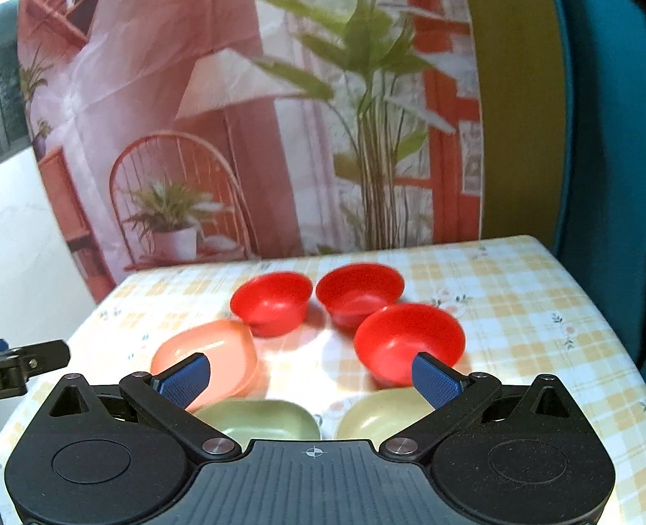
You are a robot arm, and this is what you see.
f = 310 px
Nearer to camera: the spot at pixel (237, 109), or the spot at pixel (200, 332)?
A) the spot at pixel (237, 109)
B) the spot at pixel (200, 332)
B
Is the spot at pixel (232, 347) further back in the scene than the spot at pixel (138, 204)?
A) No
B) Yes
A
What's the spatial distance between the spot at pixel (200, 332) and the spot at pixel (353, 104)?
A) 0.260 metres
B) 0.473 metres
B
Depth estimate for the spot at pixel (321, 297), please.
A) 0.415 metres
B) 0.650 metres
A
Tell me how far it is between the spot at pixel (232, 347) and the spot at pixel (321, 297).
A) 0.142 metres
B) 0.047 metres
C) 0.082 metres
A
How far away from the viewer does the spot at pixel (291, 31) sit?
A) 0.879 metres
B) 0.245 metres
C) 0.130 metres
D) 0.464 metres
D
